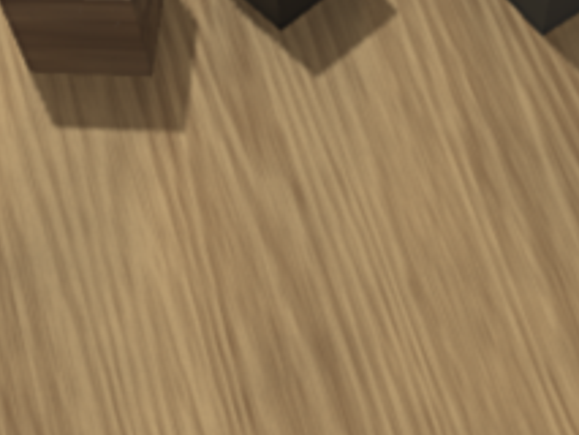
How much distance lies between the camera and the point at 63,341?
28.0 centimetres

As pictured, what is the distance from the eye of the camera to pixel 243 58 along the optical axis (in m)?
0.311

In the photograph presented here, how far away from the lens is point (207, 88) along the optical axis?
308 mm

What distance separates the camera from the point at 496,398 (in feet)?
0.877

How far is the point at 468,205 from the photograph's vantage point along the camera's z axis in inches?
11.38

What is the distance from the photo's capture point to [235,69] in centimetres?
31.0

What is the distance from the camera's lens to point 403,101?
0.994 ft
